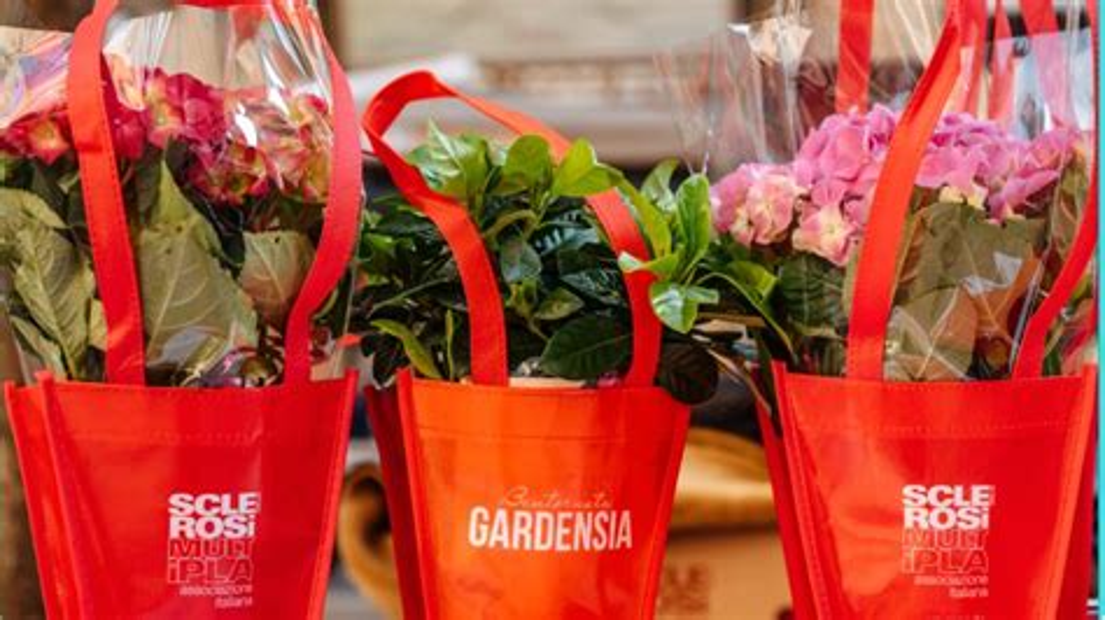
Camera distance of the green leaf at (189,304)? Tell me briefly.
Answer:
Maybe 179 centimetres.
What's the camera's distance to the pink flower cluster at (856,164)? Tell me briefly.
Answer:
Close to 183 centimetres.
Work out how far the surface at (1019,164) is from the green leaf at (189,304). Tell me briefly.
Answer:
roughly 55 centimetres
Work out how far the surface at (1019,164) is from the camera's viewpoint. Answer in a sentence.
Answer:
I'd say 183 centimetres.
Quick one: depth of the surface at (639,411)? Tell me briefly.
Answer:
Close to 186 centimetres.
